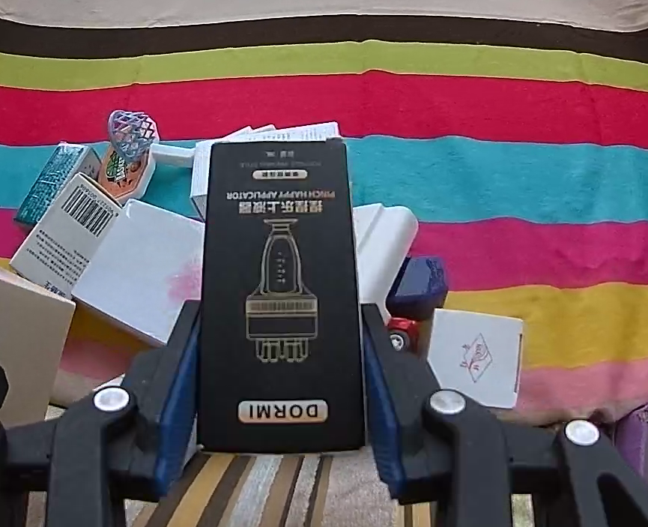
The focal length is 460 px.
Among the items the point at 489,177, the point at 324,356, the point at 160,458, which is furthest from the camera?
the point at 489,177

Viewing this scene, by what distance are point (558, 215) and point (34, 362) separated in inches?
10.79

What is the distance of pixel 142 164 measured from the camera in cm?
27.2

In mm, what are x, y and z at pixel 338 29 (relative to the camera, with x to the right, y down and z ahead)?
(15, -198, 357)

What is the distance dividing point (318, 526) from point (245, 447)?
75 millimetres

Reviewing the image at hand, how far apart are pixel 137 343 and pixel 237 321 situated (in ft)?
0.510

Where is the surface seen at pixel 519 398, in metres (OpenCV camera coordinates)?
(0.096, 0.069, 0.207)

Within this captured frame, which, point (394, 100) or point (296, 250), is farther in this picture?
point (394, 100)

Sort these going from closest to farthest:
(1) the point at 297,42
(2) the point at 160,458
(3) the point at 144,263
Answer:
(2) the point at 160,458
(3) the point at 144,263
(1) the point at 297,42

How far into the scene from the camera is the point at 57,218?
221 mm

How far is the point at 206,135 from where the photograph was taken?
0.311 m

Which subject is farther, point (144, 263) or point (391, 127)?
point (391, 127)

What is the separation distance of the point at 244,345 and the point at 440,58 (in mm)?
305

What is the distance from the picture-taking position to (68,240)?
22.4cm

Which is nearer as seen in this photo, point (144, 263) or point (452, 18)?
point (144, 263)

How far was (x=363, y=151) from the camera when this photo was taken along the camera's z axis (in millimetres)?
288

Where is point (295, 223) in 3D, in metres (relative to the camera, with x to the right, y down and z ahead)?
(-0.007, -0.010, 0.117)

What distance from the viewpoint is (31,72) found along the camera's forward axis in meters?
0.354

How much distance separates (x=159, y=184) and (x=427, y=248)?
176mm

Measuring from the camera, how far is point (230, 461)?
19.1cm

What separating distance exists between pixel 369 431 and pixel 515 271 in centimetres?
17.3

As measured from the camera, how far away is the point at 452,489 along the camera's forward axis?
6.3cm

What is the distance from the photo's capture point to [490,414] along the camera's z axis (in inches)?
3.10
